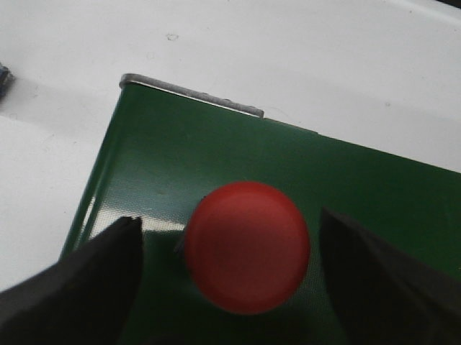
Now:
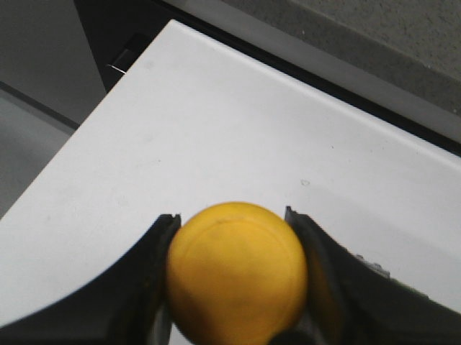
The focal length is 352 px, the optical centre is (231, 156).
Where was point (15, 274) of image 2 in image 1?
out of view
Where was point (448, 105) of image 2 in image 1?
out of view
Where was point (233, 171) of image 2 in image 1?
[67, 36]
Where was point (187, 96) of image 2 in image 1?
out of view
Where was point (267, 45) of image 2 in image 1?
out of view
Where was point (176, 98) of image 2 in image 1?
out of view
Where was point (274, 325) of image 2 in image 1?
moved
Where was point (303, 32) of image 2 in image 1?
out of view
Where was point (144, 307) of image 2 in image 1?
on the gripper
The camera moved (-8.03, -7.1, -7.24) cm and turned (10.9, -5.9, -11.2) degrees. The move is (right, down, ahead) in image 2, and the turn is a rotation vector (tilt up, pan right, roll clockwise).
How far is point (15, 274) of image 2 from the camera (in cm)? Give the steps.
Match in image 1: out of view, so can't triangulate
Estimated depth ≈ 30.1 cm
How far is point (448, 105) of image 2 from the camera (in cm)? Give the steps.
Match in image 1: out of view, so can't triangulate
Estimated depth ≈ 34.5 cm
